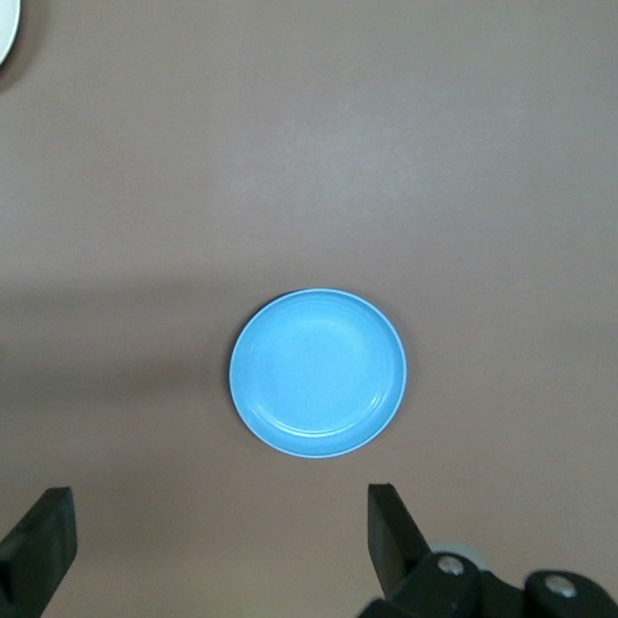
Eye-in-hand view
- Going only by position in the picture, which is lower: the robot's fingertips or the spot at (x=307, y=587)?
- The spot at (x=307, y=587)
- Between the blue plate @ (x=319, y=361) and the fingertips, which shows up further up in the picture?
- The blue plate @ (x=319, y=361)
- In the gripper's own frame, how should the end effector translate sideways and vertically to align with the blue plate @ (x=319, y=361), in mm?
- Right by 89 mm, down by 45 mm
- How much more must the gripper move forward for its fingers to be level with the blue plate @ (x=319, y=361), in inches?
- About 16.0 in
